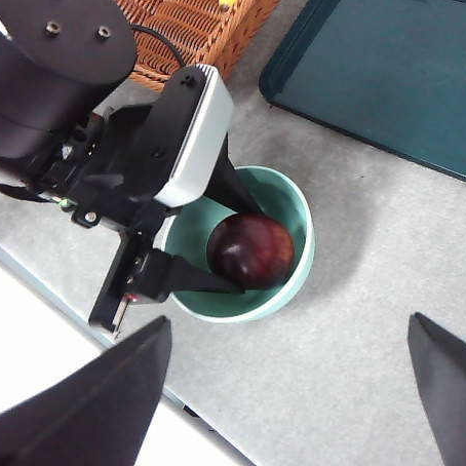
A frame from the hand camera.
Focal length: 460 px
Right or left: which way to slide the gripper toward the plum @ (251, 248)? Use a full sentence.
Compared with the jaws, the plum @ (251, 248) is off to the left.
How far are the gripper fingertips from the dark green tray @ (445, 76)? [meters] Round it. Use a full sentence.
Right now, the dark green tray @ (445, 76) is 0.33 meters from the gripper tips.
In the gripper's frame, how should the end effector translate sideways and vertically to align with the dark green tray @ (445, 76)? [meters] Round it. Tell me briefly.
It's 0.13 meters to the right and 0.04 meters up.
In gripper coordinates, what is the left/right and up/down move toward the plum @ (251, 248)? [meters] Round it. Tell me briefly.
You'd move 0.03 meters to the left and 0.06 meters down.
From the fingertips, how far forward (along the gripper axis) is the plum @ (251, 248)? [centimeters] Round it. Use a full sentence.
The axial distance from the jaws to the plum @ (251, 248) is 18 centimeters.
